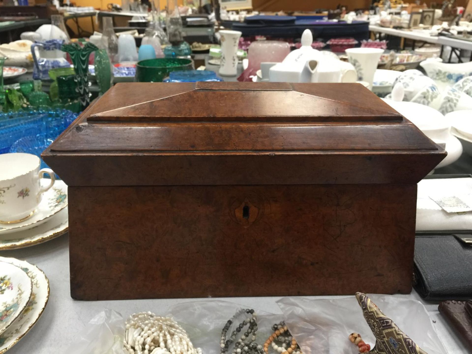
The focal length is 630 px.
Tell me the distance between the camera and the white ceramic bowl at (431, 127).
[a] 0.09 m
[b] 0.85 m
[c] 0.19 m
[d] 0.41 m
b
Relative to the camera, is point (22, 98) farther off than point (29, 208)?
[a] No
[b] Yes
b
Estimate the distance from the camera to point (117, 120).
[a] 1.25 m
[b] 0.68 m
b
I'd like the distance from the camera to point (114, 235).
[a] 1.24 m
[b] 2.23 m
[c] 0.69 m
c
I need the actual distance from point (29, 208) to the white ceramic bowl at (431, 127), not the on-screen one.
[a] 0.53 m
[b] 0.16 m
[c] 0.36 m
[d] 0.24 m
a
